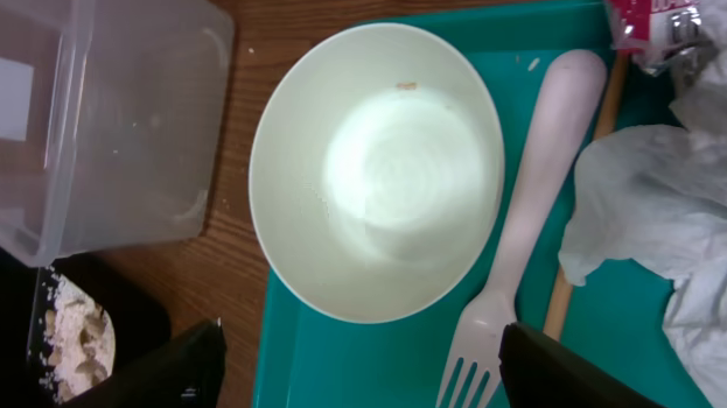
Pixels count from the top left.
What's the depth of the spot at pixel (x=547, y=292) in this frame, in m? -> Roughly 0.157 metres.
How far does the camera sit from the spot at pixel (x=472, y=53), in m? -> Roughly 0.181 metres.
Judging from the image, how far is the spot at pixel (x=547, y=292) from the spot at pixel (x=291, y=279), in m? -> Roughly 0.110 metres.
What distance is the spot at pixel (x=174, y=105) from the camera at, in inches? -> Roughly 9.3 inches.
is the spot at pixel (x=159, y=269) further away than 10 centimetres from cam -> Yes.
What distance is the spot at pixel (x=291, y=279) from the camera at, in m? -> Roughly 0.170 metres.
